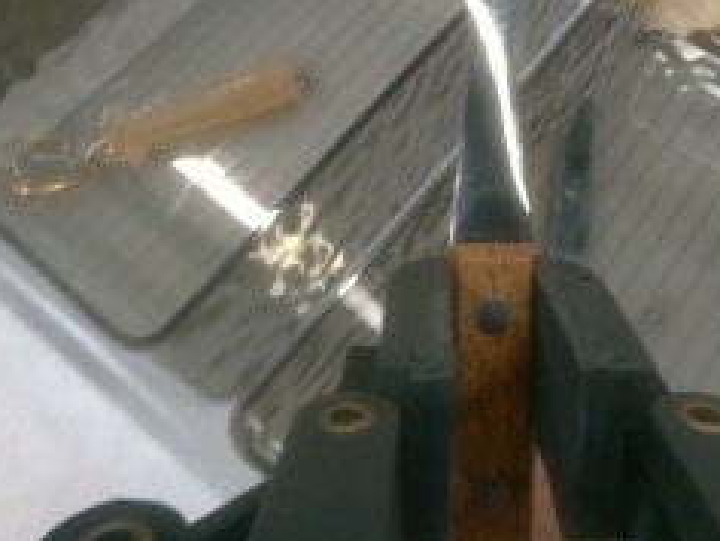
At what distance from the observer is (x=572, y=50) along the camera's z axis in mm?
221

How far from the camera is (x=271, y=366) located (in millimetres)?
174

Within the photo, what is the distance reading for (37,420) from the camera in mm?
256

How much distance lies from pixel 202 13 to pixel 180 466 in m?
0.211

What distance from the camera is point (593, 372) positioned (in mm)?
67

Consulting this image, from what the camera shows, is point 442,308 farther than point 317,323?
No

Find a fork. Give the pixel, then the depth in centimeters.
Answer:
[487,174], 8.8 centimeters

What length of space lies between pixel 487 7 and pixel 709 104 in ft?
0.782

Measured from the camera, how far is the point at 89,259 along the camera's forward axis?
278 mm

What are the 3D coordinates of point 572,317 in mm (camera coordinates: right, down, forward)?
(25, 6, 75)

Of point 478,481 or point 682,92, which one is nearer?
point 478,481

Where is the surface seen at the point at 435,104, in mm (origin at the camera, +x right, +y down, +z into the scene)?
(28, -61, 241)

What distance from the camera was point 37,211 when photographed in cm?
28.9

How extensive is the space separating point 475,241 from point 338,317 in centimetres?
10.3

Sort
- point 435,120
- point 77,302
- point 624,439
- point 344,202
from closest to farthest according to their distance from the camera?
point 624,439, point 77,302, point 344,202, point 435,120

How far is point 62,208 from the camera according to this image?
0.289 meters

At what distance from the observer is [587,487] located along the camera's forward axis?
0.225 ft

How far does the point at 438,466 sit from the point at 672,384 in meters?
0.196
